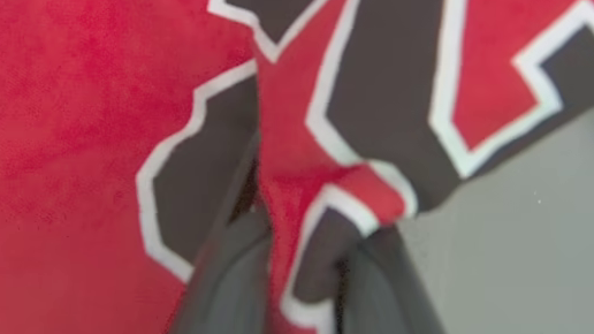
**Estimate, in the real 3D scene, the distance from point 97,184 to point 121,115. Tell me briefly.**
About 21 mm, straight-line.

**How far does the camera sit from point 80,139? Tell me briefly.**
That's 155 mm.

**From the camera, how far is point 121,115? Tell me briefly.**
About 155 mm from the camera.

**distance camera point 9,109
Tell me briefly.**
154 mm from the camera.

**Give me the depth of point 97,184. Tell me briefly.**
That's 158 mm.

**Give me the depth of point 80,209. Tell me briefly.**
Looks like 159 mm.

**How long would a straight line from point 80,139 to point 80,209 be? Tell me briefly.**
19 mm

